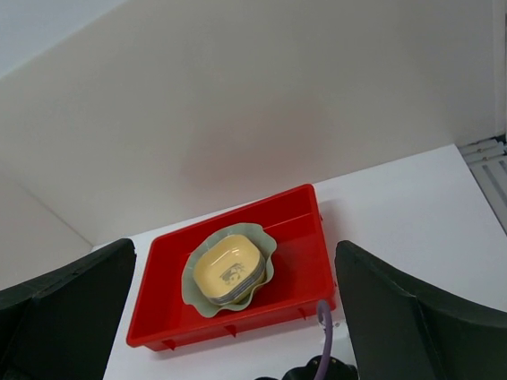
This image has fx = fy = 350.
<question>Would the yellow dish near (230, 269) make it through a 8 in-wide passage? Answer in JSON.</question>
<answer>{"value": true}</answer>
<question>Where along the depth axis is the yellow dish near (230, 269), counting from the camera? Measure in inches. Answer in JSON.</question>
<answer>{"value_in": 30.2}</answer>
